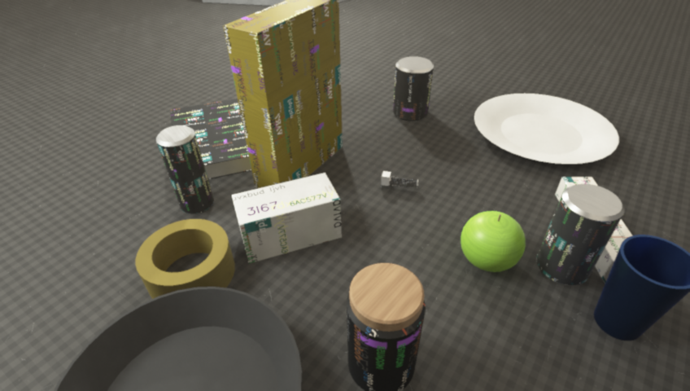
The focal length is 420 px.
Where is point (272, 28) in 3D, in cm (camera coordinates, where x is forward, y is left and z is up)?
(53.6, 9.2, 21.2)

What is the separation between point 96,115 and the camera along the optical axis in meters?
0.914

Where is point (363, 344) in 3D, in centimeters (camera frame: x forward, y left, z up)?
(38.6, -1.7, -13.6)

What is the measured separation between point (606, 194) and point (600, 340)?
0.170 m

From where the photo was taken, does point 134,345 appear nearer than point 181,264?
Yes

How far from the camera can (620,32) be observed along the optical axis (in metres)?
1.238

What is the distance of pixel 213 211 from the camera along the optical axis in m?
0.669

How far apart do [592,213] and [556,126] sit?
422 mm

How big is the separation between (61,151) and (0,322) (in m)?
0.392

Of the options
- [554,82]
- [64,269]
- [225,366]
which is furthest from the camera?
[554,82]

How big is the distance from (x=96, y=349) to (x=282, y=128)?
1.182 ft

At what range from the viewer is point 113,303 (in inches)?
21.17

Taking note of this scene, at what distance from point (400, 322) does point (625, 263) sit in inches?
10.03

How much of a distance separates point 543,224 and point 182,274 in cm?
51.4

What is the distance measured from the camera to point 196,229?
0.570 metres

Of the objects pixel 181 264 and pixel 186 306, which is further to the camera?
pixel 181 264

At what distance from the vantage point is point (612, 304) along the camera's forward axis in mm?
467

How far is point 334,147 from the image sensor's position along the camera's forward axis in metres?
0.776

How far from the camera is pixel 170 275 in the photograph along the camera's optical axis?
50.9cm

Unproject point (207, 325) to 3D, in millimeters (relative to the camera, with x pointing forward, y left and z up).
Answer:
(505, 165, -155)

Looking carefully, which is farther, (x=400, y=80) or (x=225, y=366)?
(x=400, y=80)

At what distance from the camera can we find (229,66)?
3.615 feet

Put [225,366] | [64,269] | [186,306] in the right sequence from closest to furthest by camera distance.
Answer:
[225,366] < [186,306] < [64,269]
